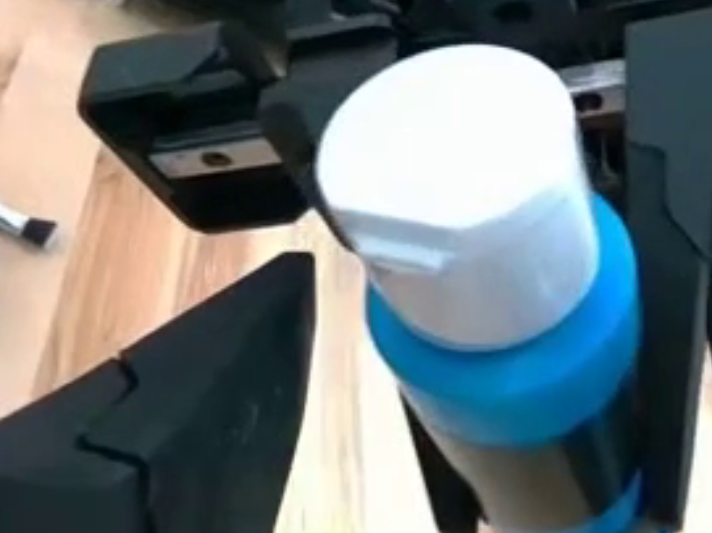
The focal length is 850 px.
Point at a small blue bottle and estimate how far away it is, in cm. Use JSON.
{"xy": [476, 224], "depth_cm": 8.1}
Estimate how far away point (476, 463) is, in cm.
10.7
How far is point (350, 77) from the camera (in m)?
0.156
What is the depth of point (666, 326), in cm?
12.6
